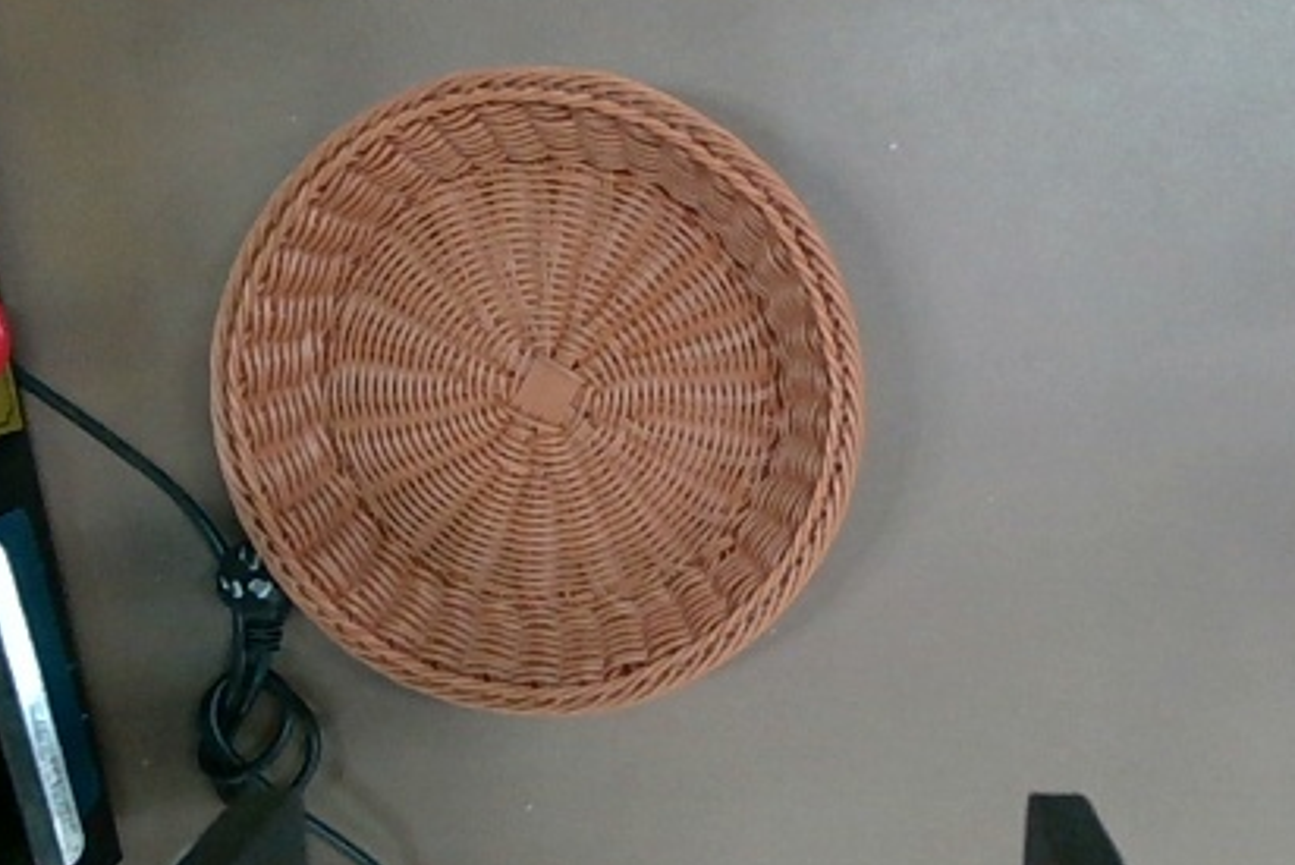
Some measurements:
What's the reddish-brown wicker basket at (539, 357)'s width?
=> 289 millimeters
